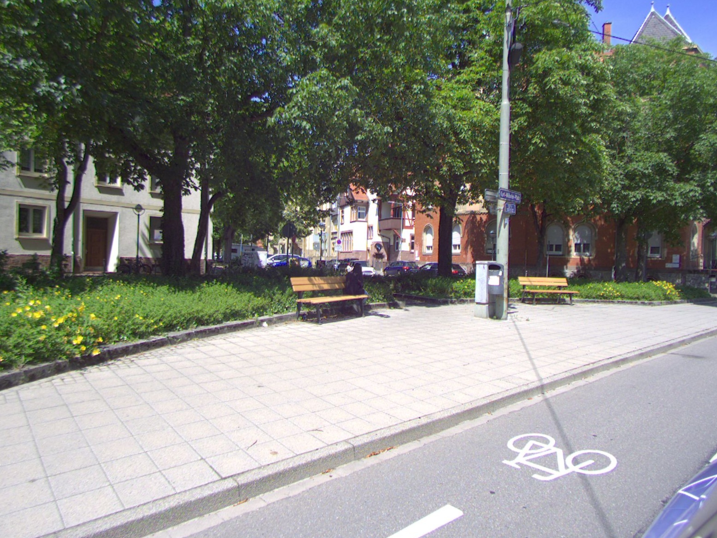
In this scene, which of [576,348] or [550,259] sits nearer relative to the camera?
[576,348]

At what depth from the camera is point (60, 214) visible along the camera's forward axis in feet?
64.6

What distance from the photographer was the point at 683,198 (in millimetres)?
18716

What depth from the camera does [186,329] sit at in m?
6.59

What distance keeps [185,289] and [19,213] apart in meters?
23.4

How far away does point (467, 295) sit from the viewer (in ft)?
48.0

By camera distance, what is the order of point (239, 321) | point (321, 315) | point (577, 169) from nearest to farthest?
1. point (239, 321)
2. point (321, 315)
3. point (577, 169)

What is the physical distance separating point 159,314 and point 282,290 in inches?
146

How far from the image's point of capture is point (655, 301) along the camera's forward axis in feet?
56.3

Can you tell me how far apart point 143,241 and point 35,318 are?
23780 millimetres

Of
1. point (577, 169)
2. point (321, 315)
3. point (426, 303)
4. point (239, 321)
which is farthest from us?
point (577, 169)

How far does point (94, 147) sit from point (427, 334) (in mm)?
7681

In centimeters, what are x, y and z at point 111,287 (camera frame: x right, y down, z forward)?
(-445, 32, 794)

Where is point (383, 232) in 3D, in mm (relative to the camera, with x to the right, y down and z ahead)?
(3054, -4437, 58505)

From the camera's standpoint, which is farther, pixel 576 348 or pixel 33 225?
pixel 33 225

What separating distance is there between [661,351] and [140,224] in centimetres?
2583

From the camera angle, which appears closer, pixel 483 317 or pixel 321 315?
pixel 321 315

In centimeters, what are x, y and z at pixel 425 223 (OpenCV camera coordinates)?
(623, -413, 4371)

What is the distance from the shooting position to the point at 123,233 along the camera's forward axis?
25.6 m

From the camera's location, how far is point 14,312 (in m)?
4.54

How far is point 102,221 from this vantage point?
26164mm

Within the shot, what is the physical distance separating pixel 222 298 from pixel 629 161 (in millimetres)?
19034

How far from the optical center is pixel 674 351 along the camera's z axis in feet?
28.5
